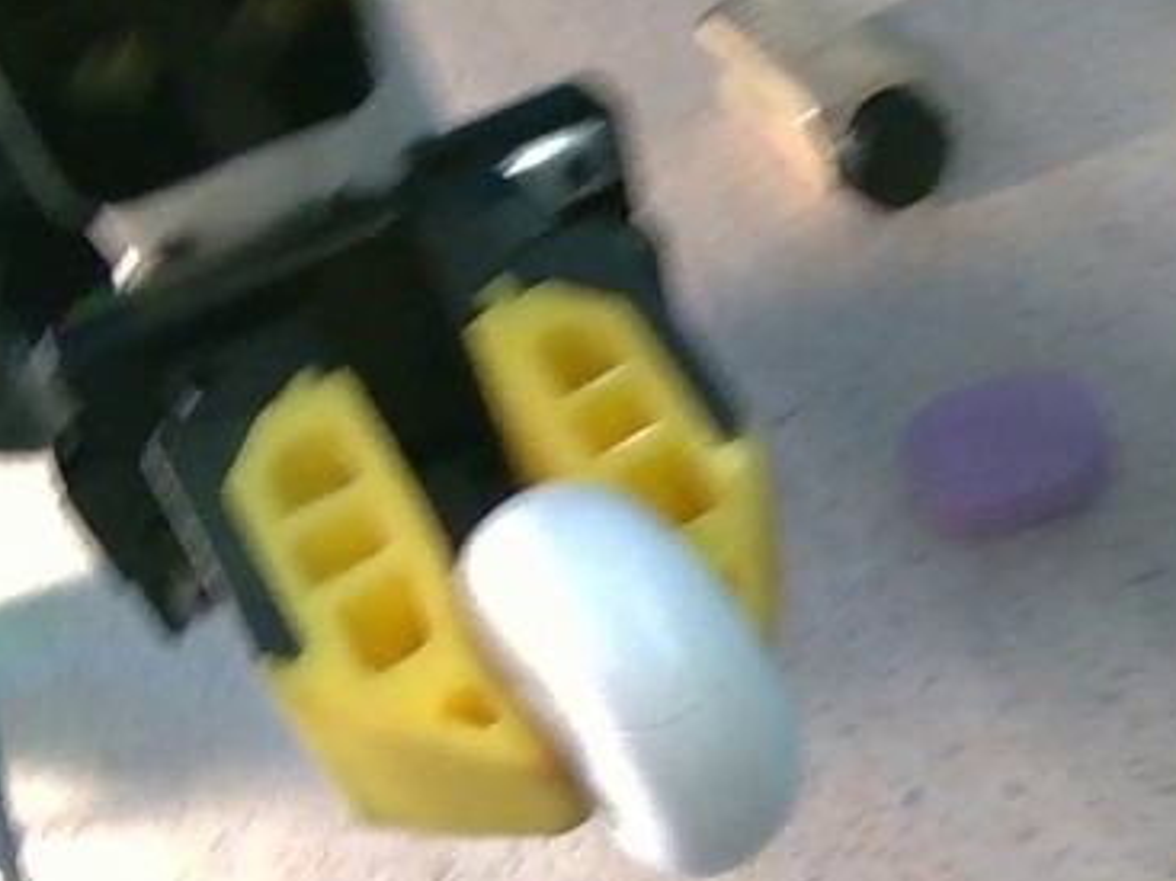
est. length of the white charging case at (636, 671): 4.7 centimeters
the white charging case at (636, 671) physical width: 2.5 centimeters
